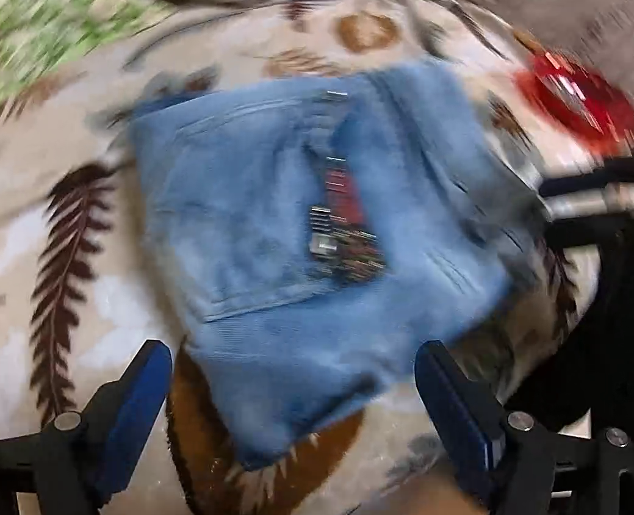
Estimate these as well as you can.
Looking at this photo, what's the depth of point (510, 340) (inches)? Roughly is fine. 9
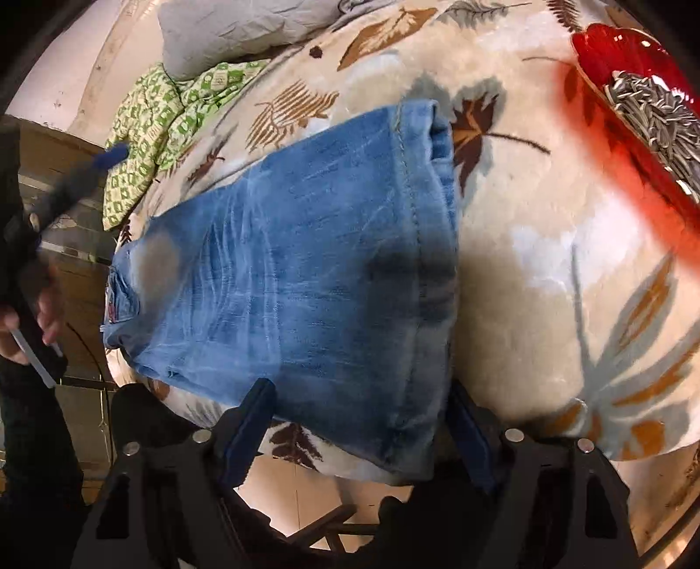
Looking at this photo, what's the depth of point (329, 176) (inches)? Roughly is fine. 6
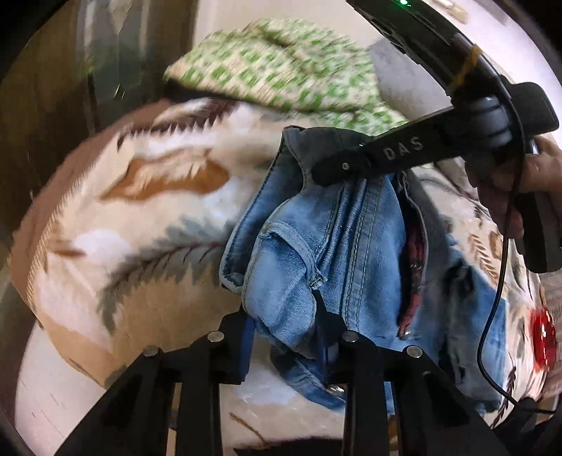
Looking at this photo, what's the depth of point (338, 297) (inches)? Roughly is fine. 5
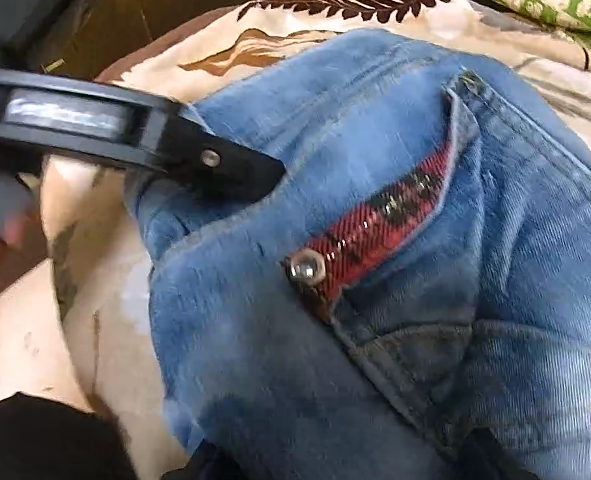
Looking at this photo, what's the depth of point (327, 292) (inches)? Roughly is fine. 4
